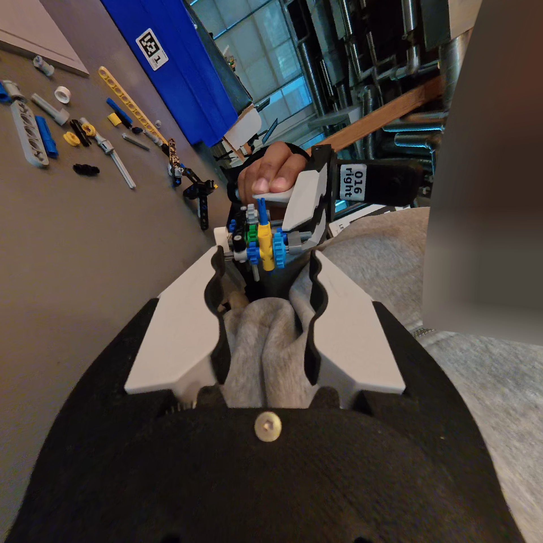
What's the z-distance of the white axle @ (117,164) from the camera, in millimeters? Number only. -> 178
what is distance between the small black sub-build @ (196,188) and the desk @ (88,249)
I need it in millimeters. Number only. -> 149
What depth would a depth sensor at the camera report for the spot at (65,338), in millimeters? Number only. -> 94
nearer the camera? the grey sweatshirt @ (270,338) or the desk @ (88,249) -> desk
